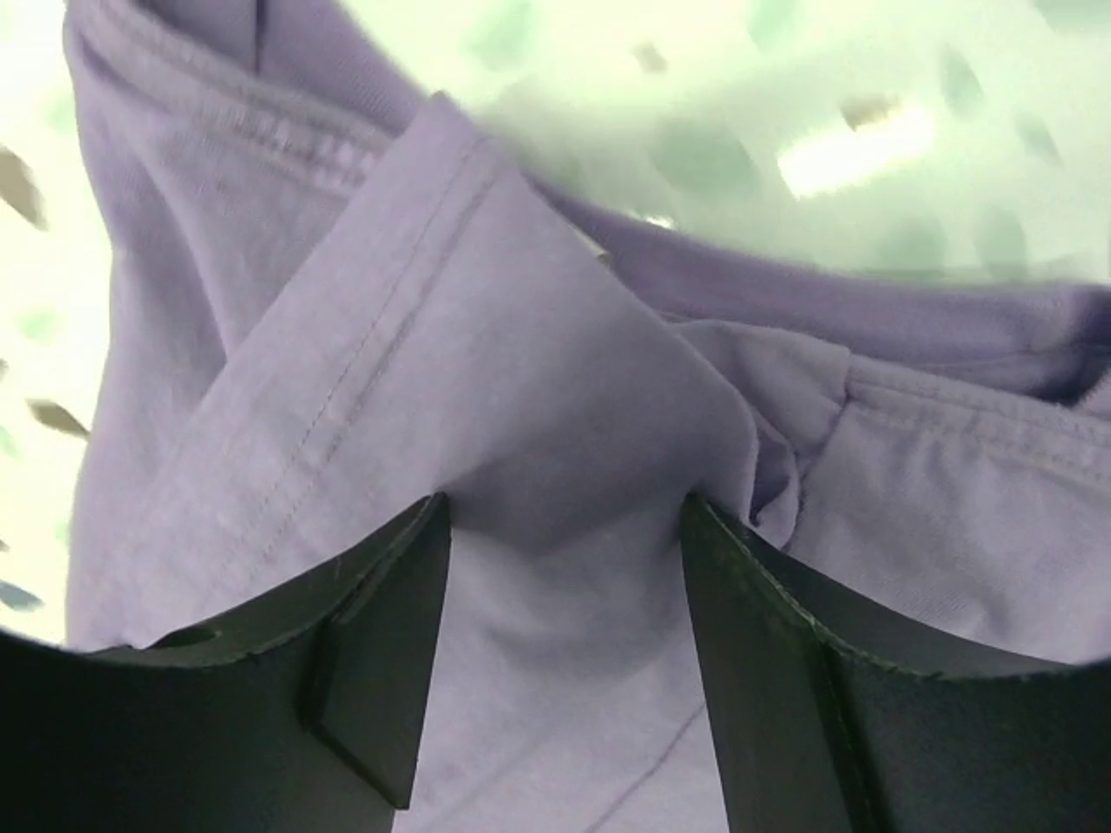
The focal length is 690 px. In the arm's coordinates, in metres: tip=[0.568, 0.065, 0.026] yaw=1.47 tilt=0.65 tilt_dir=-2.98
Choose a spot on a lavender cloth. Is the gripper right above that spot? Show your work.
Lavender cloth: at (365, 321)
Going straight down, the gripper lands at: (562, 509)
Offset right in the picture ≈ -0.041 m
Offset up in the picture ≈ 0.040 m
Picture right, in the arm's axes = (cos(yaw), sin(yaw)) = (cos(1.47), sin(1.47)) = (0.101, 0.995)
Picture up, in the arm's axes = (-sin(yaw), cos(yaw)) = (-0.995, 0.101)
Move = offset right × picture right + offset up × picture up = -0.041 × (0.101, 0.995) + 0.040 × (-0.995, 0.101) = (-0.044, -0.037) m
Target = tip + move = (0.568, 0.065) + (-0.044, -0.037) = (0.524, 0.028) m
Length of the move = √((-0.044)² + (-0.037)²) = 0.057 m
Lined up (within 0.02 m)? 0.057 ≥ 0.02, so no
